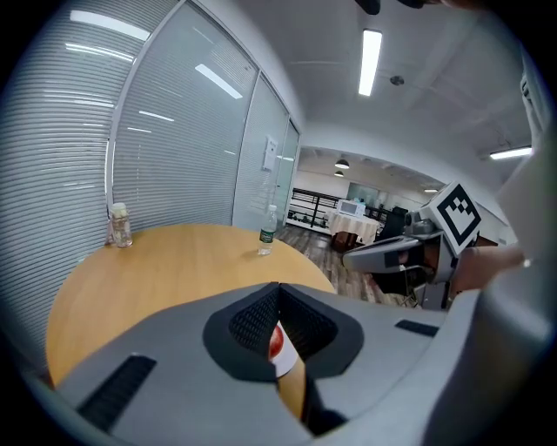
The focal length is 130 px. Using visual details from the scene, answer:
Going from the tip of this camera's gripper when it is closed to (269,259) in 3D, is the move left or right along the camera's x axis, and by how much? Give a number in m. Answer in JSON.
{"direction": "left", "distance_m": 0.050}

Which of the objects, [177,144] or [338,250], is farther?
[338,250]

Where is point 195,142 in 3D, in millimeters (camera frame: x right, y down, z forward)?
(-599, -569, 762)

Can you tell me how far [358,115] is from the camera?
95.60 inches

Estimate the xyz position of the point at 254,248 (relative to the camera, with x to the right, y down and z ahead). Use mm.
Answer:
(-119, 132, 624)

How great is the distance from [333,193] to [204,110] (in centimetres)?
467.0

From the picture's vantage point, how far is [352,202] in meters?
2.183

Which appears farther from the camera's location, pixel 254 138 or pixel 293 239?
pixel 293 239

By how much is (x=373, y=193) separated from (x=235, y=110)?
16.340 ft

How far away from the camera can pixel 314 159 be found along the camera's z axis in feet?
15.113

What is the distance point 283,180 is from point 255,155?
1.177m

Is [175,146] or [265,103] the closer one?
[175,146]

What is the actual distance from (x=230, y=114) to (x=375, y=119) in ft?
11.449

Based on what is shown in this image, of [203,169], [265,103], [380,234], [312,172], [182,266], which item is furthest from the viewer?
[312,172]

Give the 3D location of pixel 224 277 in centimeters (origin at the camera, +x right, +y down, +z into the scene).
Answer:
(-18.3, 18.6, 39.9)

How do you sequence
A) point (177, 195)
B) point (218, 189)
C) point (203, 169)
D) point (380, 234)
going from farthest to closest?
1. point (380, 234)
2. point (218, 189)
3. point (203, 169)
4. point (177, 195)

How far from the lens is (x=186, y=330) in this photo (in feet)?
0.148

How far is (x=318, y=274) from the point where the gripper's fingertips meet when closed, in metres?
0.457

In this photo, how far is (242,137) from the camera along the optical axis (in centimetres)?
118.7

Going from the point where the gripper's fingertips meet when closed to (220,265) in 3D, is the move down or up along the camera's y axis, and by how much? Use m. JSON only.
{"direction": "down", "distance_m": 0.110}

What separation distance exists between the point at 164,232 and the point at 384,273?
86.4 centimetres

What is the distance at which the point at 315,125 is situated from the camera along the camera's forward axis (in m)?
2.833

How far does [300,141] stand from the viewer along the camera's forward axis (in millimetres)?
2948

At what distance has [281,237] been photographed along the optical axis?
2699 millimetres

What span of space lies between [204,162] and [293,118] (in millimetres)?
2179

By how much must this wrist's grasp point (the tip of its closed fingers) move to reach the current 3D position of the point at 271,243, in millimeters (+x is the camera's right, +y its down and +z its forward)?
(-43, 44, 469)

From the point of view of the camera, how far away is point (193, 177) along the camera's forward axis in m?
0.848
